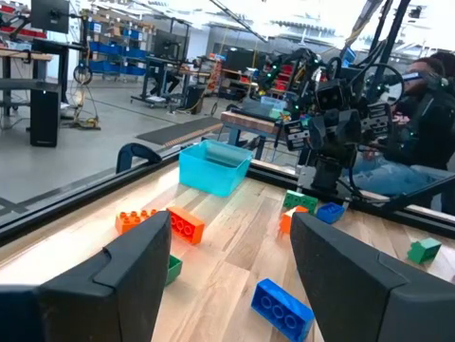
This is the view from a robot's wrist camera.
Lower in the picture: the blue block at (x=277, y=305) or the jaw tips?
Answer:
the blue block at (x=277, y=305)
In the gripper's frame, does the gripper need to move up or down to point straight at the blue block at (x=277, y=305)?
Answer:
down
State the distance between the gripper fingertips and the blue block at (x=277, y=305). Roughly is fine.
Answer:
about 10 inches
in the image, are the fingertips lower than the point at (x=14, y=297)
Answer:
no
